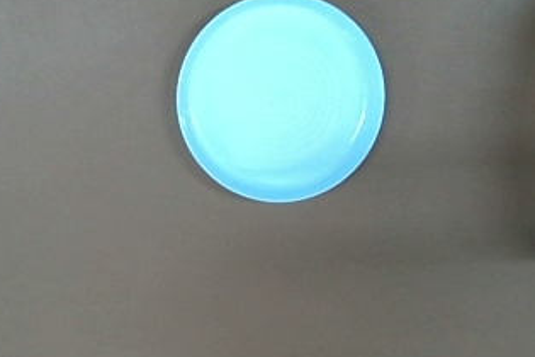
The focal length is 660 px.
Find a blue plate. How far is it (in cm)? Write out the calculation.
Location: (282, 89)
Endpoints: (177, 97), (384, 97)
Apparent size = 384 - 177 = 207 px
True size ≈ 18.6 cm
Depth = focal length · true size / apparent size = 660 · 18.6 / 207 = 59.3 cm
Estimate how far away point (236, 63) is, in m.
0.59
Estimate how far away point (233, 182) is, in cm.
60.3
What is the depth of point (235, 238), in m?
0.62
